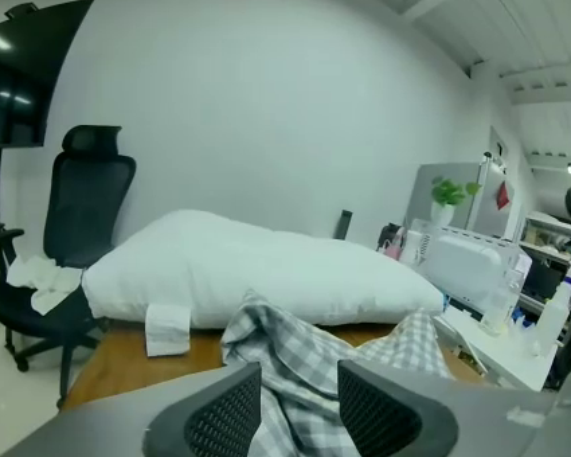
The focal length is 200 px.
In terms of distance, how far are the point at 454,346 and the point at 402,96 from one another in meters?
1.554

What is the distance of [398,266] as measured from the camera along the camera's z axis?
1.360ft

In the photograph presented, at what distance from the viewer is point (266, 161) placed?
1101 millimetres

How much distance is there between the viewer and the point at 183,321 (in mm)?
193

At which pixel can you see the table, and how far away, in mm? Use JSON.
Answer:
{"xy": [112, 362], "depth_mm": 149}

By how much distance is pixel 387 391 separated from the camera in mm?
57

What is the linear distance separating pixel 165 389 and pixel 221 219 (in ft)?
1.542

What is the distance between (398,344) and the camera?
0.191 metres

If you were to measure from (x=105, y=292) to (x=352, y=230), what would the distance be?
4.256 ft

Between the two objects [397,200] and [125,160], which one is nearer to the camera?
[125,160]

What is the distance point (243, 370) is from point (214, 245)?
0.248 m

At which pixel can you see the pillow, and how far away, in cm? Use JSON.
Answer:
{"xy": [258, 266], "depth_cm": 27.9}

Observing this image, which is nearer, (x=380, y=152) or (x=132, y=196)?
(x=132, y=196)

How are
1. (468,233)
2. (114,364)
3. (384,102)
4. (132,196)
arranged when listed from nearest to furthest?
(114,364), (468,233), (132,196), (384,102)

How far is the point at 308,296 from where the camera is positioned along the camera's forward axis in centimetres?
27.0

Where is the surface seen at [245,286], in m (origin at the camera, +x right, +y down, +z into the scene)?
(-0.051, 0.073, 0.243)

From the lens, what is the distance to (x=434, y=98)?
49.85 inches

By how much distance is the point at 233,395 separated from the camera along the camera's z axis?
0.069m

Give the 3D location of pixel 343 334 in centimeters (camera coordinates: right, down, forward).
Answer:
(10.1, 18.2, 31.2)
